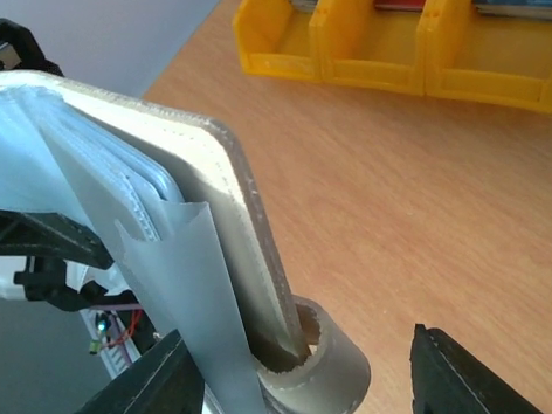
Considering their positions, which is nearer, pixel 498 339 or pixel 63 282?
pixel 498 339

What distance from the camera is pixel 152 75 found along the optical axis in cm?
78.3

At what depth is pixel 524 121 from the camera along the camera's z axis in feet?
1.360

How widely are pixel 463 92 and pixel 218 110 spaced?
1.070ft

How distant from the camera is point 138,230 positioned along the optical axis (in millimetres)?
90

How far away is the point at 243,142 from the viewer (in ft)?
1.905

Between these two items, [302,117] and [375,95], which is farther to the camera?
[302,117]

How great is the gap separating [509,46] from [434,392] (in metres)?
0.459

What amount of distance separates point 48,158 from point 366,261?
14.27 inches

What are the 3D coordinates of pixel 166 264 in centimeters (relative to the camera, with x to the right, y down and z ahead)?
(-1.9, 1.0, 8.4)

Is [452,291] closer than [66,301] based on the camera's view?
Yes

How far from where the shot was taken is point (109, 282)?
49.5 cm

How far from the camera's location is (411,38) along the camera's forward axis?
0.501m

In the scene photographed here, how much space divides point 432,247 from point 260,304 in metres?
0.361

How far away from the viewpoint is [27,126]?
0.125 m

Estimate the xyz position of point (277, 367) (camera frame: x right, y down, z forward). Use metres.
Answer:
(0.001, 0.036, 0.105)

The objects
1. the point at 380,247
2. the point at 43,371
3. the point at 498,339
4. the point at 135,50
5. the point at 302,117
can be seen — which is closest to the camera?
the point at 498,339

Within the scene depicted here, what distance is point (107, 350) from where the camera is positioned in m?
0.580

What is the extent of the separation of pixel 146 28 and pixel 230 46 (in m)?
0.172

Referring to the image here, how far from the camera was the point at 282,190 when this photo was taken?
529 mm

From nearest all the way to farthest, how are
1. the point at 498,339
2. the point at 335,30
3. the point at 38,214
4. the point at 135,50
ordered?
the point at 38,214
the point at 498,339
the point at 335,30
the point at 135,50

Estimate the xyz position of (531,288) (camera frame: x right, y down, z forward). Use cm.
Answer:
(21.4, 6.8, 37.3)

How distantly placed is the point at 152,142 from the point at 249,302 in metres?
0.038
